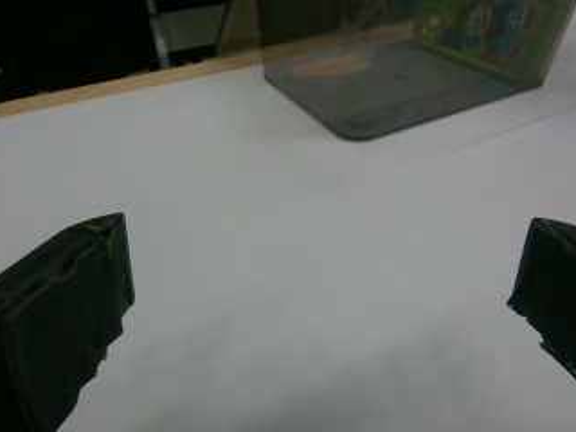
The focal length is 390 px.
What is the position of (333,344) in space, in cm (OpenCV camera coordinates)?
(2.0, 5.6, 16.8)

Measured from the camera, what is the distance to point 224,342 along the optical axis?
17.1 centimetres

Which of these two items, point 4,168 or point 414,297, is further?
point 4,168

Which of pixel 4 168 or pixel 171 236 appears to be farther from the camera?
pixel 4 168

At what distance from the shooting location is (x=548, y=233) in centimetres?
7.8

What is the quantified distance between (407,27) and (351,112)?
6.3 cm

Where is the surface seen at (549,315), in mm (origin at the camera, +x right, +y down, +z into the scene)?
(53, 20, 79)

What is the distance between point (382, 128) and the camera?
0.293m

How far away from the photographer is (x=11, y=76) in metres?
1.483

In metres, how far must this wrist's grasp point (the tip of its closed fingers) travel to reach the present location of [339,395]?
0.074

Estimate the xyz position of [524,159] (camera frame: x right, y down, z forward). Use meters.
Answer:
(0.165, -0.040, 0.271)

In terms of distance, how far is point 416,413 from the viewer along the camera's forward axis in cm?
14.6

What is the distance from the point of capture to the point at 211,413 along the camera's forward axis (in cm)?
14.8

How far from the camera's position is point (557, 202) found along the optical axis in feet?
0.772

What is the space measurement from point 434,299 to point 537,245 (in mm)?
111

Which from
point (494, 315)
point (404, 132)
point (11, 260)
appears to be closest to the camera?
point (494, 315)

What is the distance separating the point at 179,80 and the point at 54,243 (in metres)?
0.368

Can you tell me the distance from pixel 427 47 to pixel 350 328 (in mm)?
201

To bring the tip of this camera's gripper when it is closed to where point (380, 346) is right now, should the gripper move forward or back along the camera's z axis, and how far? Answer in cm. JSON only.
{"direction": "forward", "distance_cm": 5.3}

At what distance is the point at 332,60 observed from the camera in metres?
0.271

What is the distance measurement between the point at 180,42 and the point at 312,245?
1.650m

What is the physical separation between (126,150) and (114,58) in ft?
4.687

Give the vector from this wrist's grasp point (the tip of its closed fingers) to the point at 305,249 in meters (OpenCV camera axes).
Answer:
(0.000, 0.010, 0.099)

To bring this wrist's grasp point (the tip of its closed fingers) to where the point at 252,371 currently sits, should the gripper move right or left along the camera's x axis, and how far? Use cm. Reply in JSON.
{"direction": "left", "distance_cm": 2.4}

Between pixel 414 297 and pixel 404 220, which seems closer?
pixel 414 297

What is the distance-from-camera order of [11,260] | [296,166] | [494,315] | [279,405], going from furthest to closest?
[296,166], [11,260], [494,315], [279,405]

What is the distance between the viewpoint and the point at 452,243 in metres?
0.211
